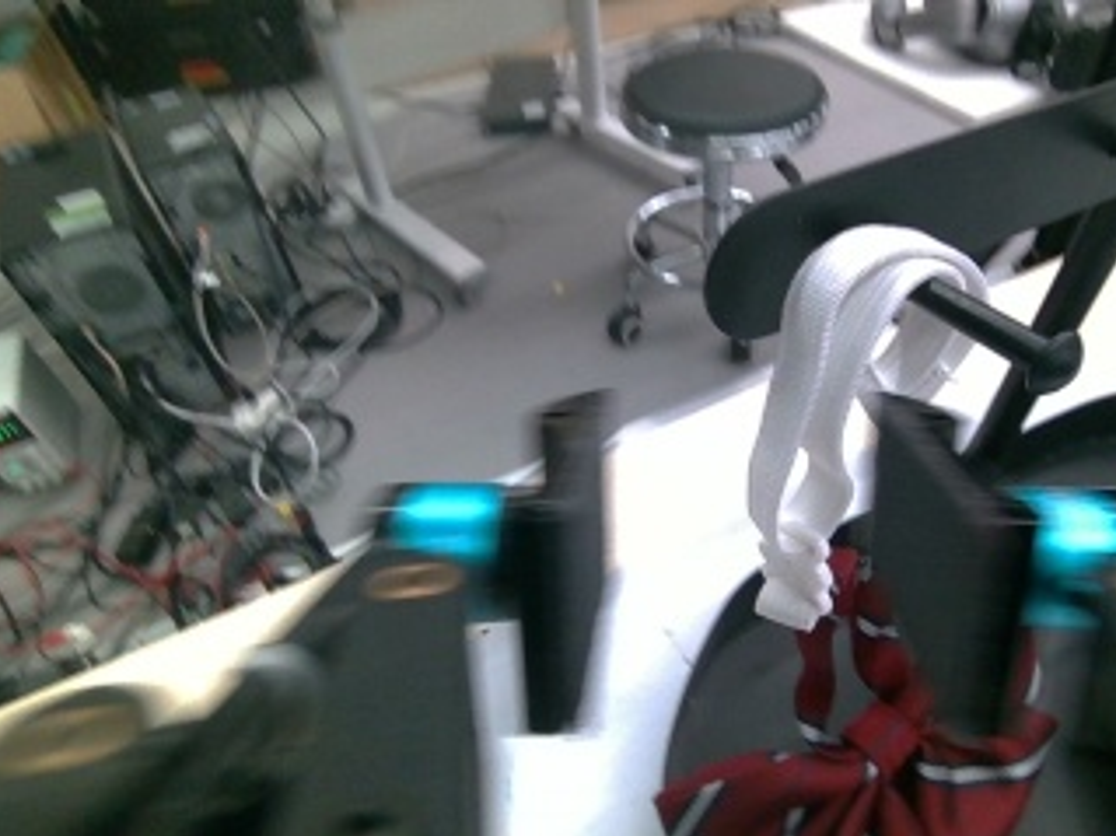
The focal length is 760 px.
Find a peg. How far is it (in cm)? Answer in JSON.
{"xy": [995, 330], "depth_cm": 10.4}
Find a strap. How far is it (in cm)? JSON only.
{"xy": [820, 435], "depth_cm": 9.8}
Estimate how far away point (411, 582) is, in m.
0.067
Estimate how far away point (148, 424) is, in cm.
120.5
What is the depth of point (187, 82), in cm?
215.8
